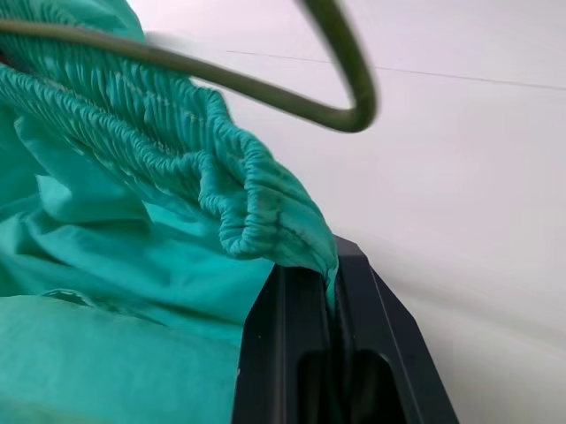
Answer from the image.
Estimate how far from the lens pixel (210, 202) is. 6.9 cm
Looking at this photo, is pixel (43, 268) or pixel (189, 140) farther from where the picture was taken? pixel (43, 268)
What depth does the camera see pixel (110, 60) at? 7.2 cm
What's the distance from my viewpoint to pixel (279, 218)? 6.6 cm
